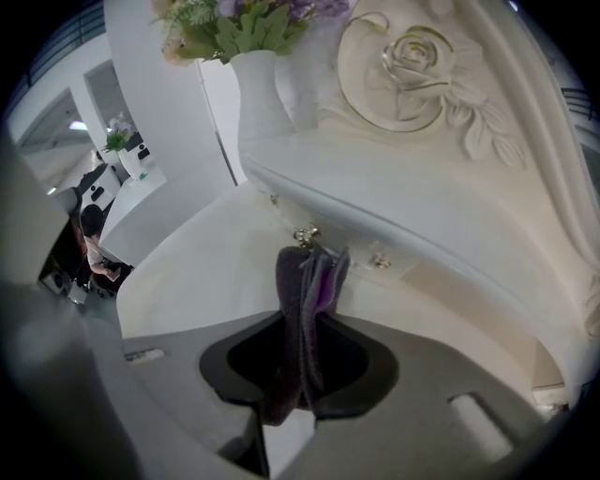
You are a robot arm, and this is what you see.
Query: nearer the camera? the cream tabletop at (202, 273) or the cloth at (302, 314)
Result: The cloth, by the look of it.
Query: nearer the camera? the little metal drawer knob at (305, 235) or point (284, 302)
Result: Point (284, 302), by the look of it.
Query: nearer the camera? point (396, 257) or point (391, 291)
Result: Point (396, 257), by the look of it.
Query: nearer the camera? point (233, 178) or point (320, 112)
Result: Point (320, 112), by the look of it.
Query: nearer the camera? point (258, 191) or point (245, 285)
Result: Point (245, 285), by the look of it.
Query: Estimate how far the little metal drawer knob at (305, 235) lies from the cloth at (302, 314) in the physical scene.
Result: approx 6.8 cm
